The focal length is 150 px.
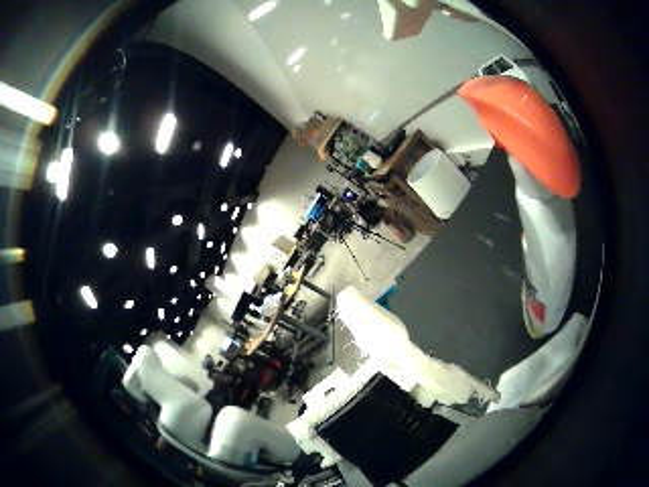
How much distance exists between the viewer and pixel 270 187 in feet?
19.336

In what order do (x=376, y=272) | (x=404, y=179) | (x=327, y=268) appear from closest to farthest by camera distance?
(x=404, y=179)
(x=376, y=272)
(x=327, y=268)

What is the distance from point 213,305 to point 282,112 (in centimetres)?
872.3

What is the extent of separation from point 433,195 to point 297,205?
17.871 feet

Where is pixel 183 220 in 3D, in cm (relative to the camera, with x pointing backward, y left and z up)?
(-342.1, 394.5, 58.4)

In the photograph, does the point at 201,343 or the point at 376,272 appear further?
the point at 201,343

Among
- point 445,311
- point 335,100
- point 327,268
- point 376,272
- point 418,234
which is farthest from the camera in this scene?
point 327,268

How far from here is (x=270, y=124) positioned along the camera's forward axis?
14.309 feet

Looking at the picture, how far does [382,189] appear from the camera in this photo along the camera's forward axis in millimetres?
1145

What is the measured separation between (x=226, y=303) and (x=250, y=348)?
268.68 inches

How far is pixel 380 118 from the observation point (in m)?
1.076

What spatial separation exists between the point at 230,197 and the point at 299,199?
2565 mm

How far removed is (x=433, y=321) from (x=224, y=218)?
6488 mm

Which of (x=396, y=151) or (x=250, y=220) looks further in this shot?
(x=250, y=220)

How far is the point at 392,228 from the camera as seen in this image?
164.9cm

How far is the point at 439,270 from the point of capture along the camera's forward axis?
29.8 centimetres

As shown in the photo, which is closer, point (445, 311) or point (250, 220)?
point (445, 311)

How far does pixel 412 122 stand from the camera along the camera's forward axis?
0.830 meters

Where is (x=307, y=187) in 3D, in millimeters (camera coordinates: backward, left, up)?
(-5638, 552, 2002)

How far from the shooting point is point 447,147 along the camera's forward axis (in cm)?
77.1

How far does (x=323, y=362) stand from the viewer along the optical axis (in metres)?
1.626

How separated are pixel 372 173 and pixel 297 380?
2.705m

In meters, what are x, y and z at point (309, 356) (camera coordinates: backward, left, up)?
(-1.961, 0.188, -1.727)
